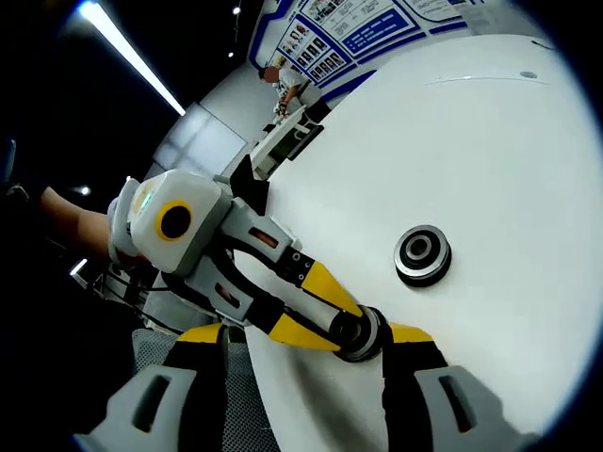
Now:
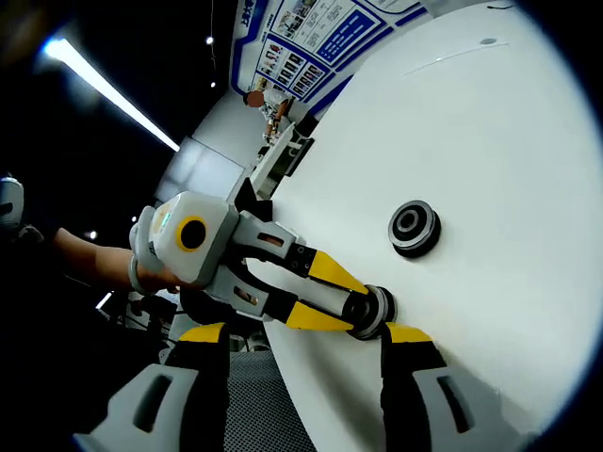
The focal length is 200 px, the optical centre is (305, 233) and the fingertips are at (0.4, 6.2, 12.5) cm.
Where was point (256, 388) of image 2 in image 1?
[228, 382]
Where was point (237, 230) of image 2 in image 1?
[228, 218]
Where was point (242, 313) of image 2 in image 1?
[222, 313]
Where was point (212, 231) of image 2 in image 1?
[198, 220]
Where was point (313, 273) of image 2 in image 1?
[306, 286]
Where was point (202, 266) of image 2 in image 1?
[182, 258]
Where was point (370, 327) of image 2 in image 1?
[359, 351]
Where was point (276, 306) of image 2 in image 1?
[260, 314]
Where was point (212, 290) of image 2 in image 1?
[192, 282]
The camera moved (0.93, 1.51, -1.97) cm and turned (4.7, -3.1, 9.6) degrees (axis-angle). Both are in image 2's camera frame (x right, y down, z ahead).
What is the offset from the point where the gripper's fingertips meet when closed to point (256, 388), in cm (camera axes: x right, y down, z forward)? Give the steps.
Same point in image 1: (228, 382)
Lens distortion: too large to triangulate
Depth by eye ≈ 18.9 cm
Right of the camera ≈ -6.1 cm
Down from the camera ≈ 19.4 cm
From the fingertips = (right, down, depth) - fingertips = (-6.1, 19.4, 18.9) - (0.4, 6.2, 12.5) = (-6.5, 13.2, 6.4) cm
Between the fingers? no
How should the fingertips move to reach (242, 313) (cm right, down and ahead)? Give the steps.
Same point in image 1: (222, 313)
Lens distortion: too large to triangulate
Depth by eye ≈ 15.1 cm
Right of the camera ≈ -5.2 cm
Down from the camera ≈ 6.6 cm
From the fingertips = (right, down, depth) - fingertips = (-5.2, 6.6, 15.1) - (0.4, 6.2, 12.5) = (-5.6, 0.4, 2.6) cm
Between the fingers? no
